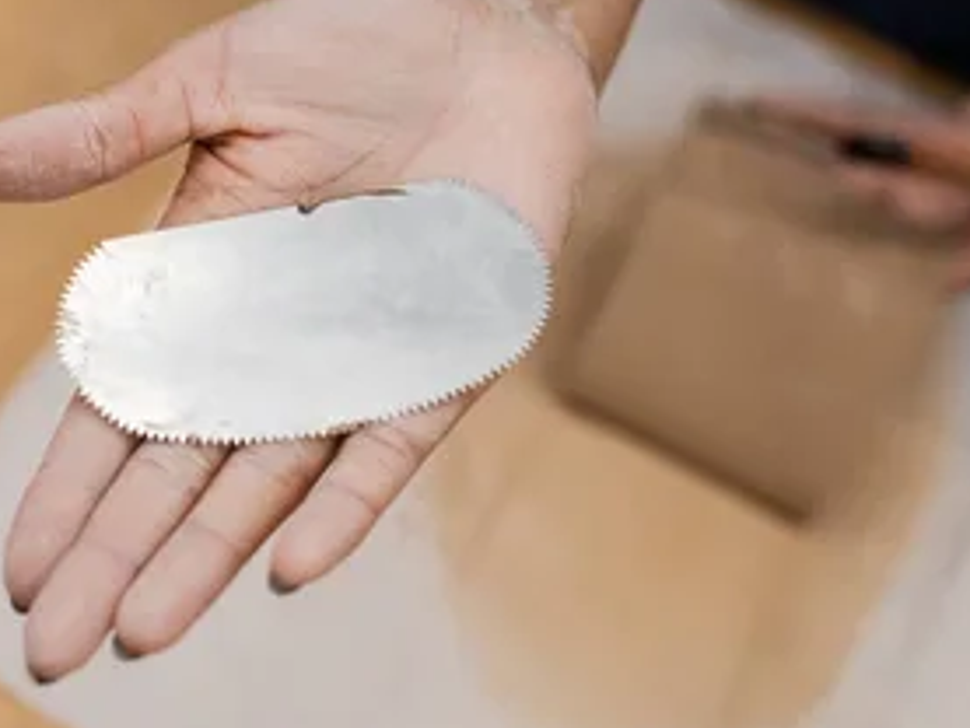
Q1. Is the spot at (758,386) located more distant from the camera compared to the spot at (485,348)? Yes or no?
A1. yes

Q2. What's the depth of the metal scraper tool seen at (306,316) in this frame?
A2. That's 637 mm.

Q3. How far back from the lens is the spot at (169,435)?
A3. It's 617 mm away.

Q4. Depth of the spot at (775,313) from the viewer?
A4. The spot at (775,313) sits about 747 mm away.

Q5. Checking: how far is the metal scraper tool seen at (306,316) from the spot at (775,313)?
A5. The distance is about 170 mm.

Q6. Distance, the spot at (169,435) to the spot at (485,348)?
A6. My estimate is 81 mm.

